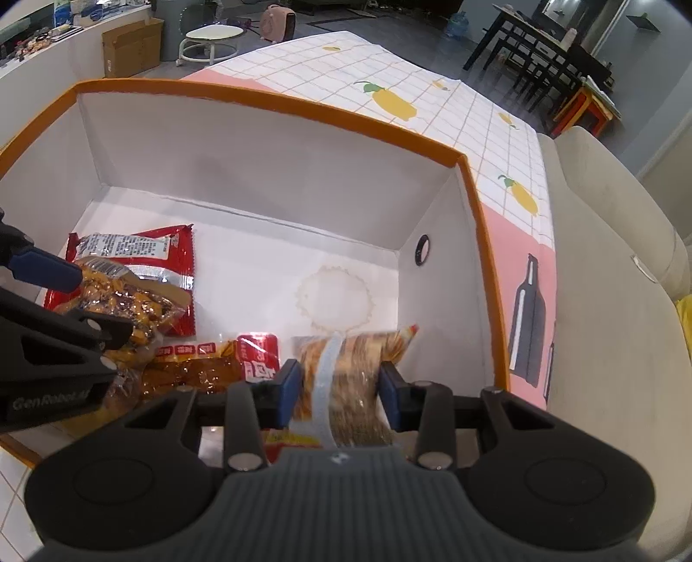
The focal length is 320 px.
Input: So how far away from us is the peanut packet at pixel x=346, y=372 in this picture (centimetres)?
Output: Roughly 13 centimetres from the viewpoint.
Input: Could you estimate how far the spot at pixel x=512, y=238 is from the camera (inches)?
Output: About 14 inches from the camera.
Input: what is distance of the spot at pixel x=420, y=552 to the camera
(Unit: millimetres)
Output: It's 34 millimetres away.
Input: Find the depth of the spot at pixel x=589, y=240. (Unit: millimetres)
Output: Approximately 443 millimetres.
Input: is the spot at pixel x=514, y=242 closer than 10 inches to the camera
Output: No.
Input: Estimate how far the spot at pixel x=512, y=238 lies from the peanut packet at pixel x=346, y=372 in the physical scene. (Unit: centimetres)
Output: Straight line: 32 centimetres.
